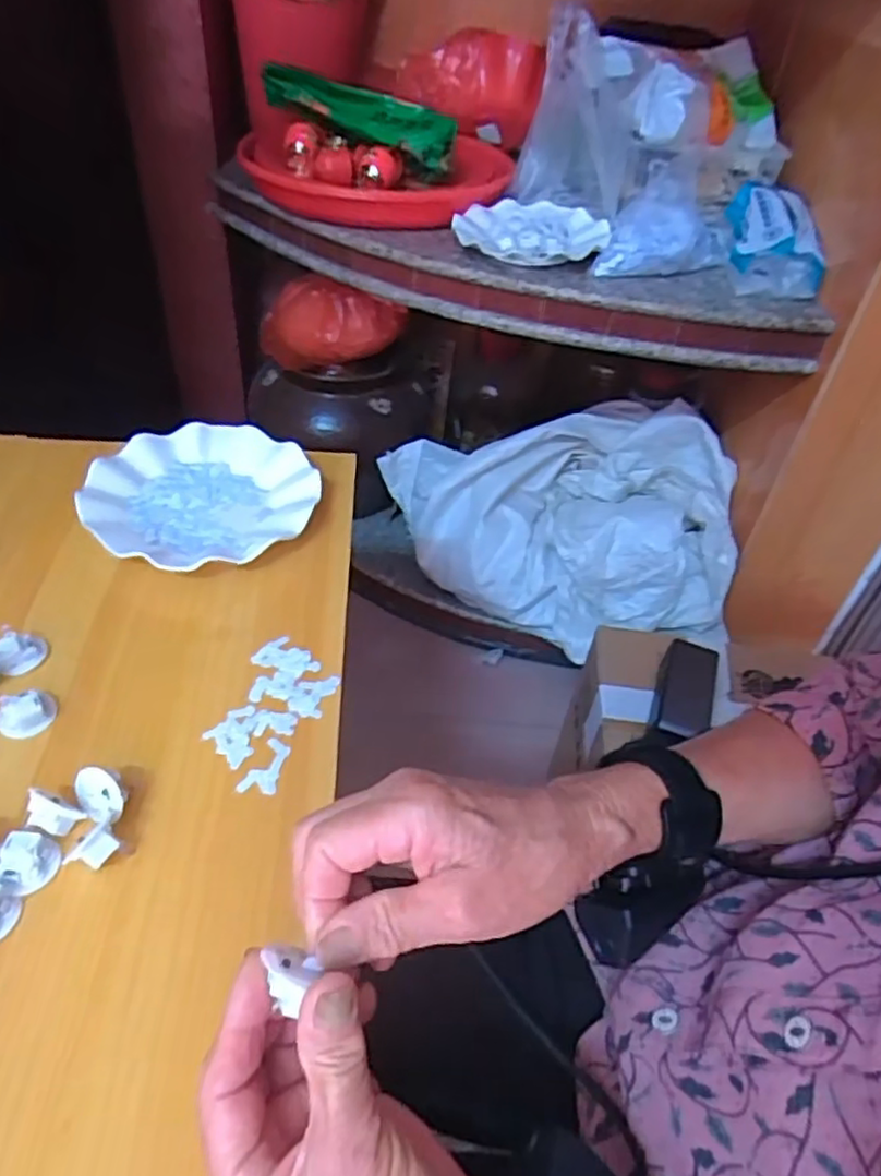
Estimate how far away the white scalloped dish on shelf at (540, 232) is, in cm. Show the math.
Edges: (450, 227), (610, 236)
Actual size ≈ 19.5 cm
Apparent size = √((610 - 450)² + (236 - 227)²) = 160 px
Focal length ≈ 740 px
Depth = focal length × actual size / apparent size = 740 × 19.5 / 160 = 90.2 cm
